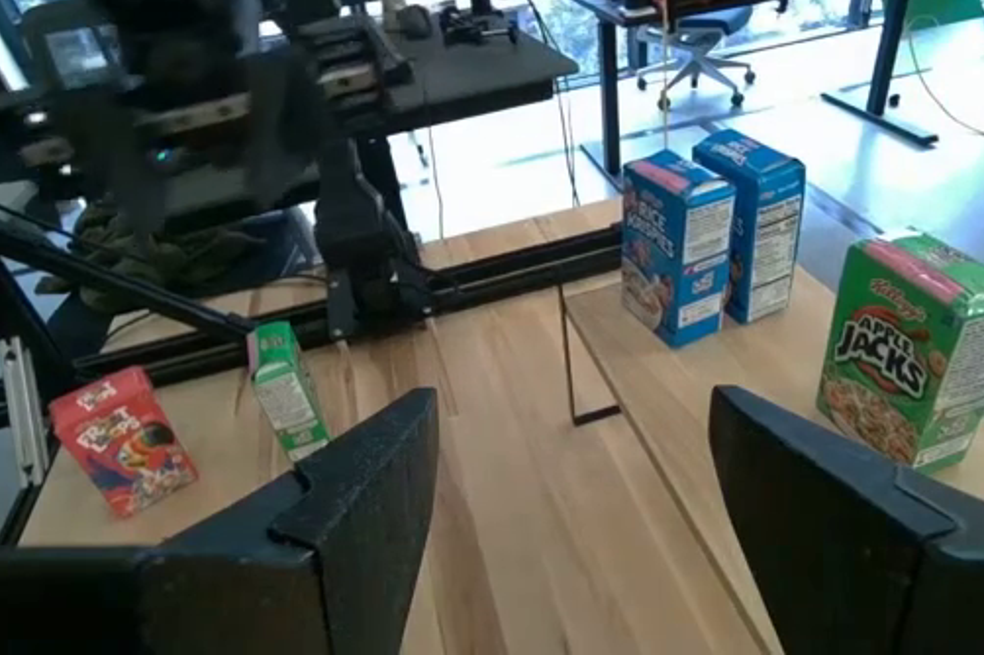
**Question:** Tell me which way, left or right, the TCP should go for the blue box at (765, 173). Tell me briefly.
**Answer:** Right, that's it.

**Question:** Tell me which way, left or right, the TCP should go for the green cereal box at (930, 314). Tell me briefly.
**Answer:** Right, that's it.

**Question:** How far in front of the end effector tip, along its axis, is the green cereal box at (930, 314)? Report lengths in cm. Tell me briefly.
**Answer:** 18.4 centimeters or so.

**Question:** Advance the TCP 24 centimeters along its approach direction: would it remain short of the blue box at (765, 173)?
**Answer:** yep

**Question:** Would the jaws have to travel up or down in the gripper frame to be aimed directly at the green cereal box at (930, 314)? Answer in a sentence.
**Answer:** You'd move down.

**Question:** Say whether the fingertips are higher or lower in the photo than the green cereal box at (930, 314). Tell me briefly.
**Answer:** In the photo, the fingertips appear lower than the green cereal box at (930, 314).

